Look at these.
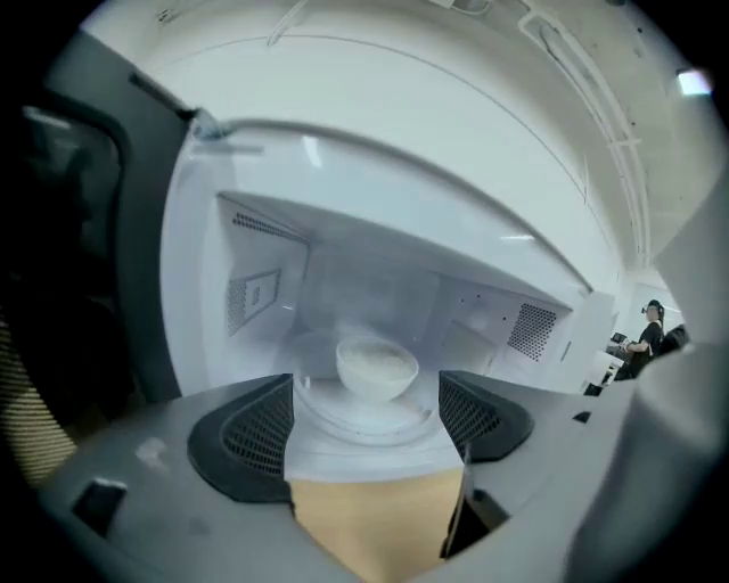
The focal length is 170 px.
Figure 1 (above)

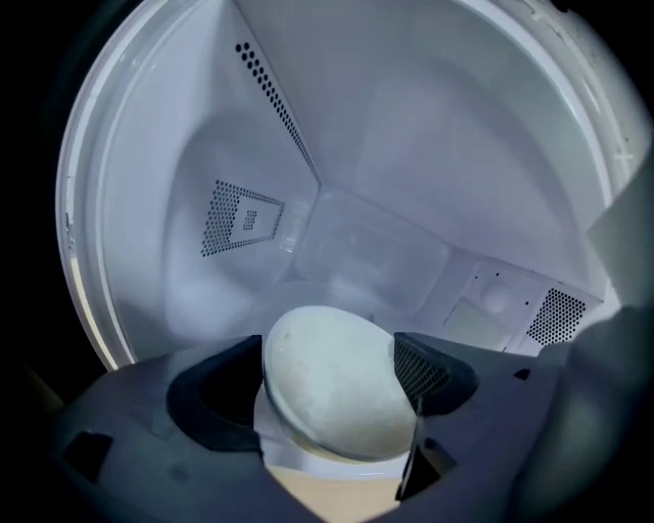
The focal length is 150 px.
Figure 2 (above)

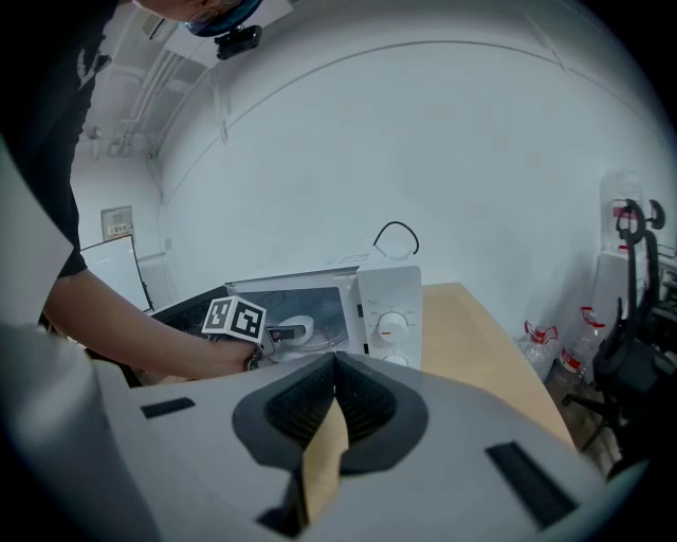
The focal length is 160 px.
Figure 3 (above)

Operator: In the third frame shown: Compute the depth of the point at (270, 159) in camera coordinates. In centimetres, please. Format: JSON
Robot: {"result_cm": 78.0}
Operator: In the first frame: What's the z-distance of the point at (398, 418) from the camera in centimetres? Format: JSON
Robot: {"result_cm": 14.8}
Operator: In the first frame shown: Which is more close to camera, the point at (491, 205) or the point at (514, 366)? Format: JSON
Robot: {"result": "point at (491, 205)"}
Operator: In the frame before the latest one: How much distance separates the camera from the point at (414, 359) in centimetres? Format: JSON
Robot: {"result_cm": 6.2}
